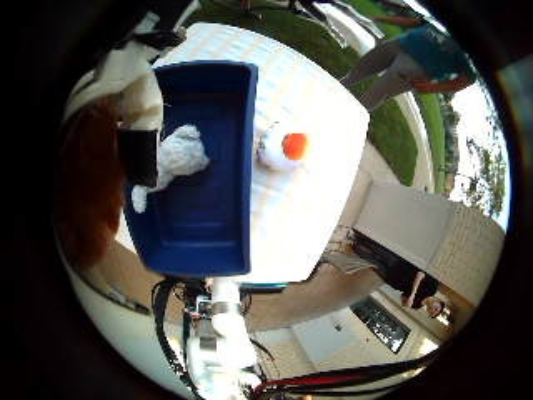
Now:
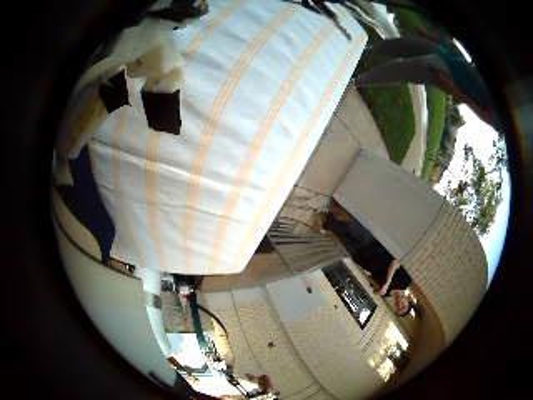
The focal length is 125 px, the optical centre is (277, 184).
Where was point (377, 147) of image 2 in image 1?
[386, 175]
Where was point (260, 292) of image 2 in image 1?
[286, 334]
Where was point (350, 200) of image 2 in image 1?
[371, 228]
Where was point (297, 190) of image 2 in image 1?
hidden
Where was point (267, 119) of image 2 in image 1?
[333, 177]
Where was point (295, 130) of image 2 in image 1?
[343, 181]
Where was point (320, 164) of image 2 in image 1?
hidden
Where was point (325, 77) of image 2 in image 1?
[352, 154]
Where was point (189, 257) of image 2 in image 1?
[281, 263]
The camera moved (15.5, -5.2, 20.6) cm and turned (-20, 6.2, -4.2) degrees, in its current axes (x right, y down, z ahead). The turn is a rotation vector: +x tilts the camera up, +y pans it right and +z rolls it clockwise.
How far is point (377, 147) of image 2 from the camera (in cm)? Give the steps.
In image 1: (386, 175)
Lens distortion: too large to triangulate
Estimated depth ≈ 155.4 cm
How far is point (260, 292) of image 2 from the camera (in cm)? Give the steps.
In image 1: (286, 334)
Lens distortion: too large to triangulate
Estimated depth ≈ 245.2 cm
